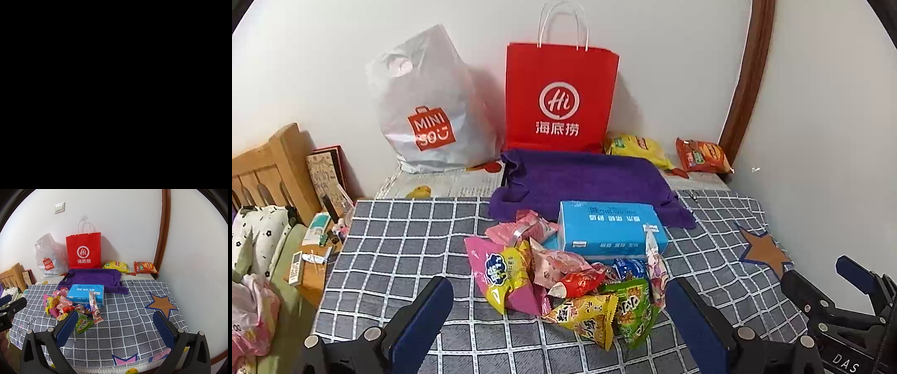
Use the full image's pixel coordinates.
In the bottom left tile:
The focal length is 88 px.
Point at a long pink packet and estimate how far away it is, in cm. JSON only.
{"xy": [95, 309], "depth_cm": 30.7}
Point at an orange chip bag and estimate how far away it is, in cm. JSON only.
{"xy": [145, 267], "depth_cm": 64.7}
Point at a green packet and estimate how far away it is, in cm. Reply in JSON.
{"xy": [82, 324], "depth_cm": 26.2}
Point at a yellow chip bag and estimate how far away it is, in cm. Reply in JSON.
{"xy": [115, 265], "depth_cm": 62.0}
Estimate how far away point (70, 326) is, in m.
0.081
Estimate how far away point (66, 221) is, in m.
0.436
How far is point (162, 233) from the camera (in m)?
0.530
